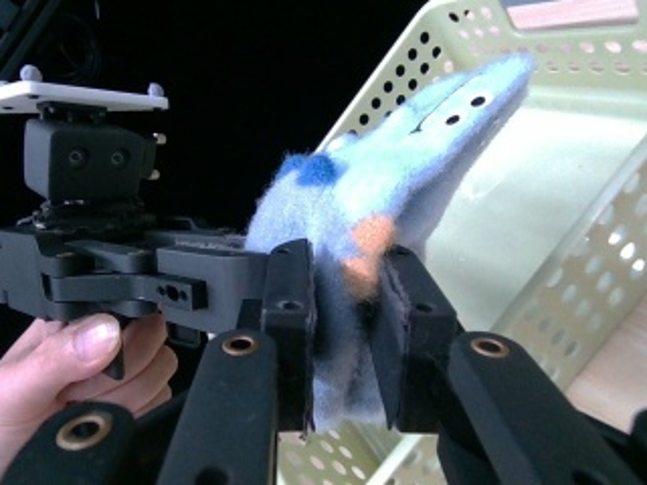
Work out how far the spot at pixel (x=474, y=273) is from the camera's viewpoint.
Answer: roughly 28.4 centimeters
What is the distance between the camera and the spot at pixel (x=379, y=142)?
Answer: roughly 10.4 centimeters
Which one is deeper in the image, the spot at pixel (x=306, y=128) or the spot at pixel (x=555, y=233)?
Answer: the spot at pixel (x=306, y=128)
What's the camera's distance to the spot at pixel (x=532, y=166)?
Answer: roughly 29.1 centimeters
